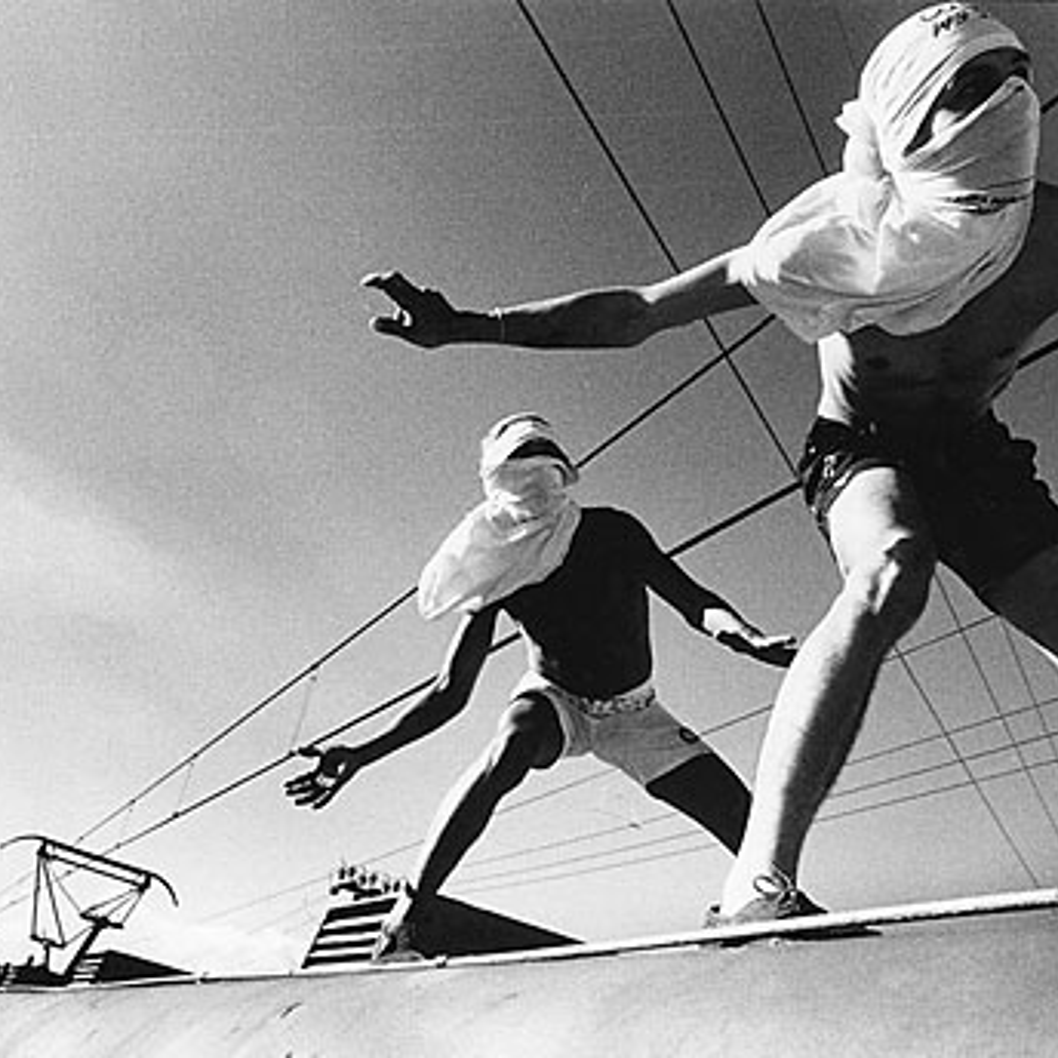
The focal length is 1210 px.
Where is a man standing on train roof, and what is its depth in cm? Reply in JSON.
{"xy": [570, 656], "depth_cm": 293.7}
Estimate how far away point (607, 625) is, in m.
2.963
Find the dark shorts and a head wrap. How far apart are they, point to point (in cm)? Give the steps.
Dark shorts: at (948, 490), depth ≈ 181.6 cm
Head wrap: at (505, 524), depth ≈ 294.7 cm
Difference across the image ≈ 63.7 cm
Depth difference = 294.7 − 181.6 = 113.1 cm
Distance = √(difference across the image² + depth difference²) = √(63.7² + 113.1²) = 129.8 cm
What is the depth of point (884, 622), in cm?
158.6
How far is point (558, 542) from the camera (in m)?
2.972
